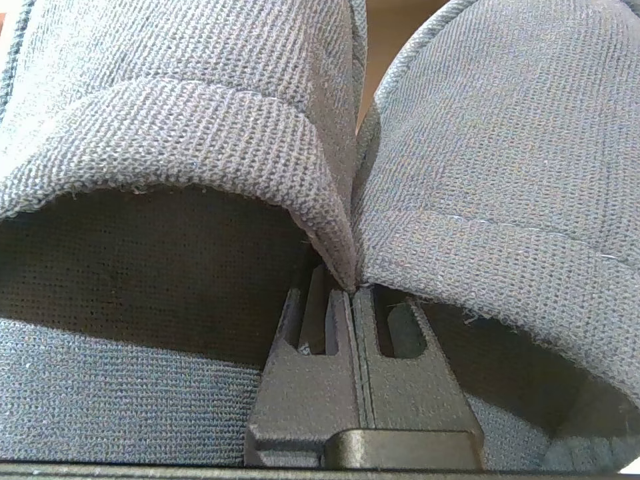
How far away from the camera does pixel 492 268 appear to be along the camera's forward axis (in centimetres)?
10.7

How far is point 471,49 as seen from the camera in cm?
14.9

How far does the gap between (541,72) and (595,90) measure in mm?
17

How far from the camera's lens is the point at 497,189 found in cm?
12.1

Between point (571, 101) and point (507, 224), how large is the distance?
0.052 metres

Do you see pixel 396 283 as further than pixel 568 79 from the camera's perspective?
No

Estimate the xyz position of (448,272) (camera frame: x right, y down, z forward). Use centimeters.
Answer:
(3.2, 0.8, 10.8)

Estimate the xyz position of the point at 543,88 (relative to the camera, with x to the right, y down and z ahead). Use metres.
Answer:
(0.069, -0.047, 0.137)

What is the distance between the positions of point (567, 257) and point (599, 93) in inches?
2.50

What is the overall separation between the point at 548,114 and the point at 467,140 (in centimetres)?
2.6

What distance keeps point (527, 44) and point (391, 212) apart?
0.077 m

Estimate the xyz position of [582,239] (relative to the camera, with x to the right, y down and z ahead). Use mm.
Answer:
(67, 0, 112)

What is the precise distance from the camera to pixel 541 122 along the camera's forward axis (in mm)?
131

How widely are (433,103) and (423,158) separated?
2.4cm

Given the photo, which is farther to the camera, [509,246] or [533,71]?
[533,71]

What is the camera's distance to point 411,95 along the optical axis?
0.497 feet

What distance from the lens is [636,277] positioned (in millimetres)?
109

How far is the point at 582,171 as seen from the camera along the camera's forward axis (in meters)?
0.124

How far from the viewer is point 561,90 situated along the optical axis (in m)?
0.137

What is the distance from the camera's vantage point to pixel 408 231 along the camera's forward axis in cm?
11.9
